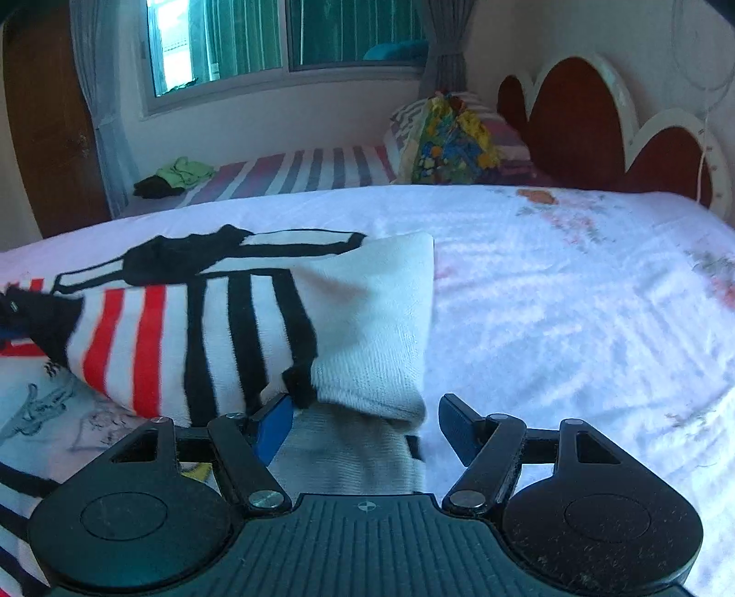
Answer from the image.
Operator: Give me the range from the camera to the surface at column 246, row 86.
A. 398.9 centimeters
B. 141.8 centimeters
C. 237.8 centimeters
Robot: B. 141.8 centimeters
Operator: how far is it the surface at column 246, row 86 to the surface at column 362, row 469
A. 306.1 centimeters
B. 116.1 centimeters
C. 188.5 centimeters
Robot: C. 188.5 centimeters
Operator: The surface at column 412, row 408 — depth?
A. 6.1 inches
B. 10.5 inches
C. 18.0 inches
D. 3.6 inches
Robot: A. 6.1 inches
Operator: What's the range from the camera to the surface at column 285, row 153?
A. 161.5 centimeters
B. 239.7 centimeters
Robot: A. 161.5 centimeters
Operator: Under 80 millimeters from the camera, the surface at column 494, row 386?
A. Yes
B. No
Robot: B. No
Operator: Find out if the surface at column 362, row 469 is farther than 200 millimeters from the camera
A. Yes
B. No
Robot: B. No
